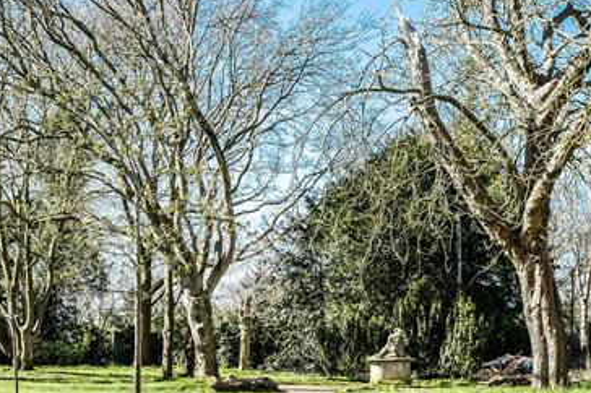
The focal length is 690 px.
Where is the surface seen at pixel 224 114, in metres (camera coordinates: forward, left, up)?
(16.28, 1.63, 1.91)

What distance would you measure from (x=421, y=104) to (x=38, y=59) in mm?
9199

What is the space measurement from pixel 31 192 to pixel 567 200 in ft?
49.9

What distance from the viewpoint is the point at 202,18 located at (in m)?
16.3

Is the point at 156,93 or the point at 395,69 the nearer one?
the point at 395,69

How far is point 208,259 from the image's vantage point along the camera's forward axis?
652 inches

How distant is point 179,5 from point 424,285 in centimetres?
935

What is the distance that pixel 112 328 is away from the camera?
26060 millimetres

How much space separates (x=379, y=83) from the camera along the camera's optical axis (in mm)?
8155

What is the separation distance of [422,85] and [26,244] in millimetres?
13304

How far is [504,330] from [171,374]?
8902 mm

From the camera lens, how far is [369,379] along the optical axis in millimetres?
17530

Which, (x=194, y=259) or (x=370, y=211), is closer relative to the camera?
(x=370, y=211)

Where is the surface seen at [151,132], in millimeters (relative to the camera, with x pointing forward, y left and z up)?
(11544, 2346, 1051)

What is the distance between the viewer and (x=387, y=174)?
9.66m

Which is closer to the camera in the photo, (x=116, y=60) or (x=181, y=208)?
(x=181, y=208)

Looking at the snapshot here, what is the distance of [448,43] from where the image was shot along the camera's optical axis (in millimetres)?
7230

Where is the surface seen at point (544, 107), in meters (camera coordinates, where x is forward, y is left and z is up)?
(7.04, -2.59, 0.92)

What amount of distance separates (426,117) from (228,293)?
57.6ft

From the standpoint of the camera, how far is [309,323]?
65.0ft

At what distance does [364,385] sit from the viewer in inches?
602

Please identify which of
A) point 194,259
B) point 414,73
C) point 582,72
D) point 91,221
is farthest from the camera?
point 194,259

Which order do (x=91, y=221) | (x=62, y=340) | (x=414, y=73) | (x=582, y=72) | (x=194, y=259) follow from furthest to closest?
1. (x=62, y=340)
2. (x=194, y=259)
3. (x=91, y=221)
4. (x=414, y=73)
5. (x=582, y=72)
